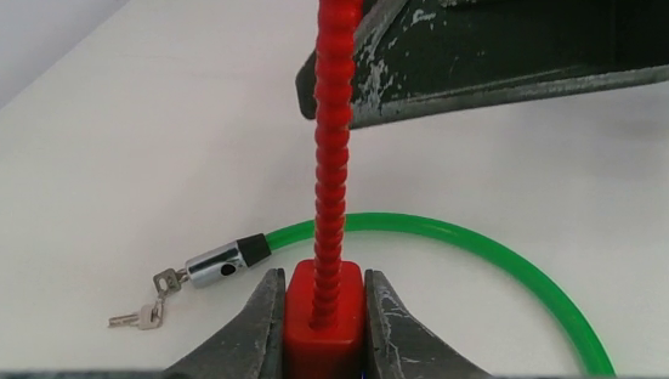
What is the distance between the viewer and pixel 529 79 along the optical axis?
124 mm

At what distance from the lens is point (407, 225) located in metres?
0.36

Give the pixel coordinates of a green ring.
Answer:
(499, 259)

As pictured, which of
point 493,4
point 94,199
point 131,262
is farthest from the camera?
point 94,199

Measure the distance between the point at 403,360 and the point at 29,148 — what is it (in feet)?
1.86

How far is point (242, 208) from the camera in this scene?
41.9 cm

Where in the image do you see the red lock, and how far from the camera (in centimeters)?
(323, 344), 10.6 centimeters

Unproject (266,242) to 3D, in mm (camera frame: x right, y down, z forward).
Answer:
(-48, 37, 365)

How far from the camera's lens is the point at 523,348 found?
29.3 cm

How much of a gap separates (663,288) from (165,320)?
31.7 centimetres

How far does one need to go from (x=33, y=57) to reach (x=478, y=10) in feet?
2.25

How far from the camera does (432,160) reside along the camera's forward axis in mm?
417

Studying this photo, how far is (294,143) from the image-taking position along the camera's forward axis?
0.47 meters

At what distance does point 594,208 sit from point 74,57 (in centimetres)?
62.5

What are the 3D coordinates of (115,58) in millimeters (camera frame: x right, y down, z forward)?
(-268, -159, 647)

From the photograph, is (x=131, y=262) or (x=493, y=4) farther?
(x=131, y=262)

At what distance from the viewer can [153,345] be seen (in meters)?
0.34

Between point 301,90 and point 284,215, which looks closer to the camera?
point 301,90

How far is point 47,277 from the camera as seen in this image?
403 millimetres
